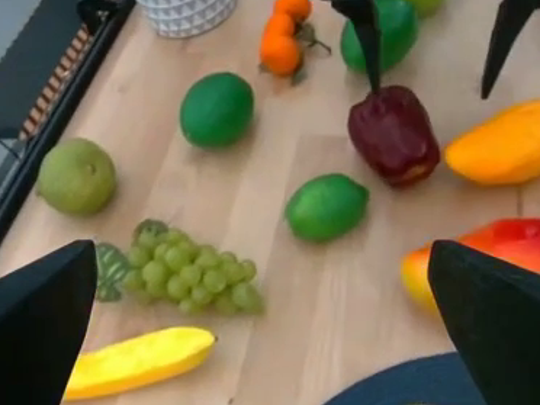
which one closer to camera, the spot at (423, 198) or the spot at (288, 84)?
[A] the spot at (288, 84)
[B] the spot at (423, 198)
B
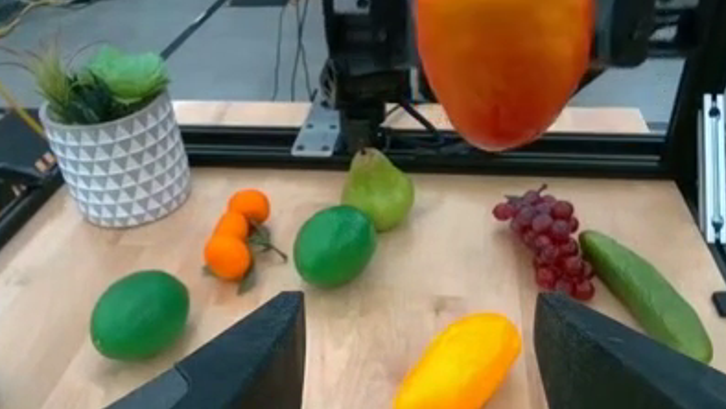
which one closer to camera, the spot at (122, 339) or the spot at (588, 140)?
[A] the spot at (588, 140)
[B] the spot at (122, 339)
B
